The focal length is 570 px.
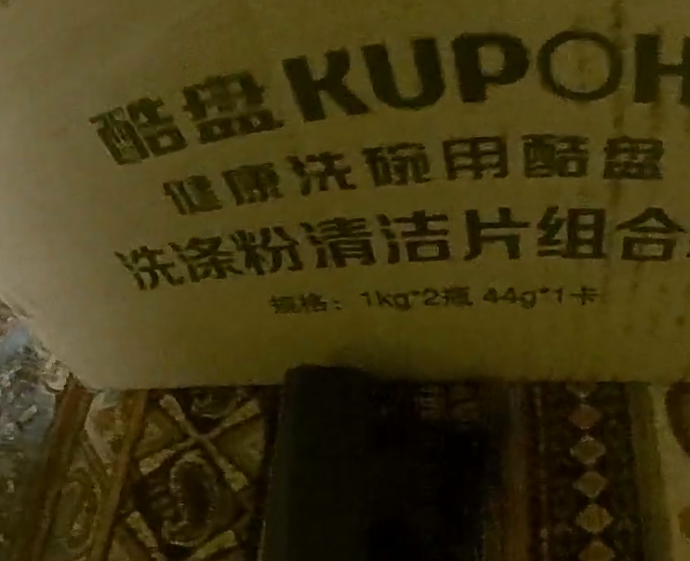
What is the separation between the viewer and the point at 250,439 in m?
0.152

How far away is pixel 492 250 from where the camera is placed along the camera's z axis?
10.7 centimetres

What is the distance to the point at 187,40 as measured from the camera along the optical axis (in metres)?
0.082

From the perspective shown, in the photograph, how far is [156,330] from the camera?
0.143 meters

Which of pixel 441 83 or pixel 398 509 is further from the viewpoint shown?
pixel 398 509

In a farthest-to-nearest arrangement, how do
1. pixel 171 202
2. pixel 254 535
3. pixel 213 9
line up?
pixel 254 535 → pixel 171 202 → pixel 213 9

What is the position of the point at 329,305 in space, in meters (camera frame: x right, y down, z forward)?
(-0.003, 0.006, 0.128)

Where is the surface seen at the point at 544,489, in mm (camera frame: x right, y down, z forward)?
(48, 47, 122)

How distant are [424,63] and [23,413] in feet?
0.612

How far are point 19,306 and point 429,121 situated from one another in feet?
0.391

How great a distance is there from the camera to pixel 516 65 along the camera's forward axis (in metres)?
0.078

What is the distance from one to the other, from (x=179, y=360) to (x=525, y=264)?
0.096m

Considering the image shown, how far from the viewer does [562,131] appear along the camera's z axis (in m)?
0.085

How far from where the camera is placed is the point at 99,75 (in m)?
0.088

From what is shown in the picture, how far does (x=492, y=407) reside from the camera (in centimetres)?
14.0

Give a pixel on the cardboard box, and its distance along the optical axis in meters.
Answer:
(399,107), 0.088 meters

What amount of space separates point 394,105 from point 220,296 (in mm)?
63

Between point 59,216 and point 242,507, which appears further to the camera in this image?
point 242,507
